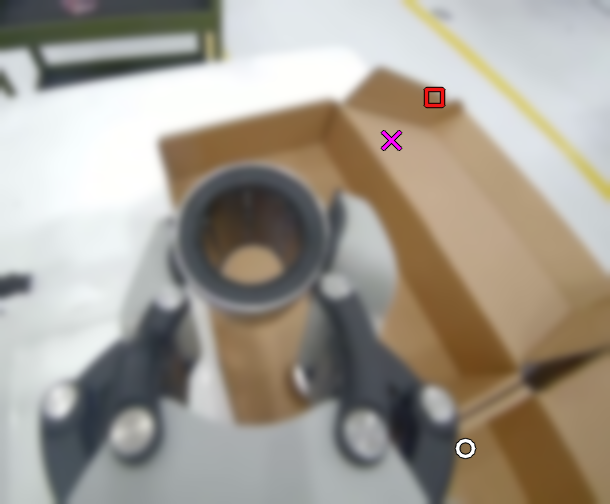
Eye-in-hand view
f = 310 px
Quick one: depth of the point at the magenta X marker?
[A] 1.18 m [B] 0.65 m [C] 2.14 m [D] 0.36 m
[D] 0.36 m

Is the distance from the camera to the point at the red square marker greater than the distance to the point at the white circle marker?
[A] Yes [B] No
[A] Yes

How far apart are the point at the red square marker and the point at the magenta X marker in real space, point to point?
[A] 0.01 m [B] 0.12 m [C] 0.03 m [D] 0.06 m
[B] 0.12 m

